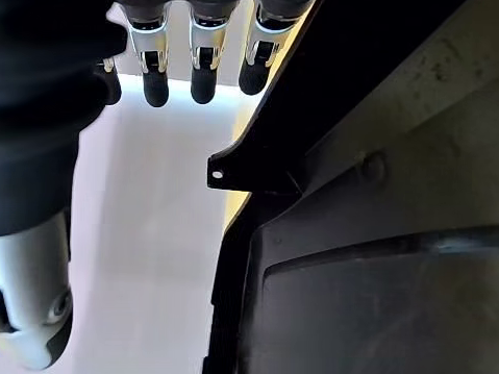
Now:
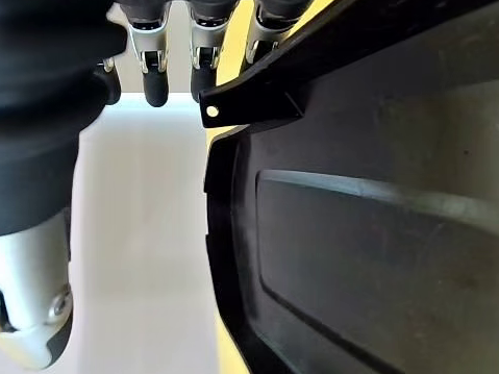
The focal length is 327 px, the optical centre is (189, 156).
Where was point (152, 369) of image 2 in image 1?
[150, 350]
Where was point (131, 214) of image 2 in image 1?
[150, 195]
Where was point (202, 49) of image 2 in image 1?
on the gripper
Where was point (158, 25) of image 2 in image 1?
on the gripper
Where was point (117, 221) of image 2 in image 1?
[135, 199]
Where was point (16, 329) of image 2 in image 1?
on the gripper
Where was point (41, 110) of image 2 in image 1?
on the gripper
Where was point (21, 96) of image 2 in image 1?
on the gripper
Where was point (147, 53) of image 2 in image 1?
on the gripper
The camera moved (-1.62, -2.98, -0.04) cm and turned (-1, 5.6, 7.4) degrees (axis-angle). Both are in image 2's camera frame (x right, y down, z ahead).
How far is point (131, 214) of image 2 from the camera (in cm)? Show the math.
Same point in image 1: (150, 195)
Lens distortion: small
With the camera's turn undone = (150, 195) rotated by (1, -5.6, -7.4) degrees = (122, 197)
Parallax in y = 197 - 214 = -17 px
Pixels from centre = 197 - 156 = 41 px
Depth = (focal length * move down - pixels from centre * move ahead) / parallax = (327 * (-2.98) - 41 * (-0.04)) / (-17) = (-974.46 - (-1.64)) / (-17) = -972.82 / (-17) = 57.2 cm
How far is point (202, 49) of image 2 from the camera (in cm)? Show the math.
Same point in image 1: it moves with the camera, so can't triangulate
Depth by eye: about 14.0 cm
